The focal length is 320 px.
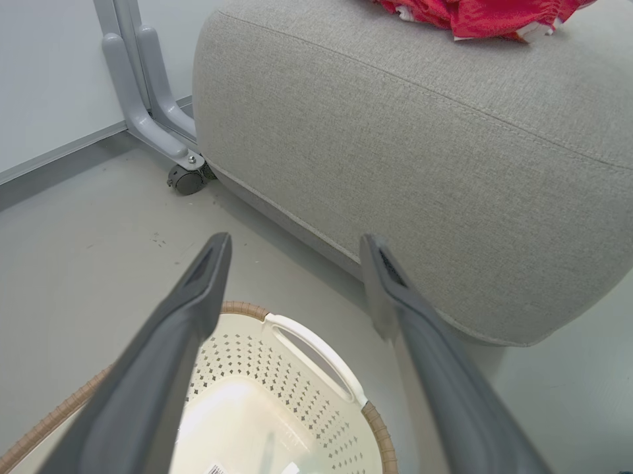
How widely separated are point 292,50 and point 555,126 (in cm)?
25.3

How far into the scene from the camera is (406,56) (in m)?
0.304

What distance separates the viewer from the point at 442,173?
0.297 meters

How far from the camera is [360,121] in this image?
1.041 feet

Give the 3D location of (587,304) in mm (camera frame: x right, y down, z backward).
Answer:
(257, 64, -322)

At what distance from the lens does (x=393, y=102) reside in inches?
11.88

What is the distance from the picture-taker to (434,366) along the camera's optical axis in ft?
0.224

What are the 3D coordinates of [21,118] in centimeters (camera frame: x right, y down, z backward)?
(-47.3, -19.0, -45.6)

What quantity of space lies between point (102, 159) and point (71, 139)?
91 mm

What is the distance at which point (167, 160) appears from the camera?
0.657 meters

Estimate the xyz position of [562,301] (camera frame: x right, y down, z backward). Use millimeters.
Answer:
(227, 60, -315)

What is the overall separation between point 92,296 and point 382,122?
46.2 cm

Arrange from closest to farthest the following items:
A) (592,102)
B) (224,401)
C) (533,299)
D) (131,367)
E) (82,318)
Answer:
(131,367) → (592,102) → (533,299) → (224,401) → (82,318)

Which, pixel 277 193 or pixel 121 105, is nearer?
pixel 277 193

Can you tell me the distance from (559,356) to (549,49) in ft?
1.410

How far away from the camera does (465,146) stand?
0.284m

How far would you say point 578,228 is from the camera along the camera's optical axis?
27.2 cm

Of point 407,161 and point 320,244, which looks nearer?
point 407,161

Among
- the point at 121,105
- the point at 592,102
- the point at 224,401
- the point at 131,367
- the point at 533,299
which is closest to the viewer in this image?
the point at 131,367

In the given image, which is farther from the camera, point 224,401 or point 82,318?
point 82,318

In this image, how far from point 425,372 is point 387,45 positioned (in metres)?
0.329

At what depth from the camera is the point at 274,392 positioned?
1.258 feet

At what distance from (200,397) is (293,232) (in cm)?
25.2
